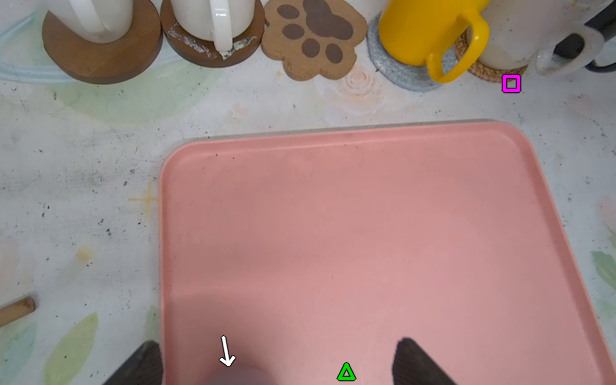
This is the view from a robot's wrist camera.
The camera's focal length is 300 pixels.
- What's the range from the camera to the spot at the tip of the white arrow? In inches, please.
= 9.2
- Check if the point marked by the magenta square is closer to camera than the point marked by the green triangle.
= nope
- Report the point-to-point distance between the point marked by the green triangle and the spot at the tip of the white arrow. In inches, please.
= 3.8
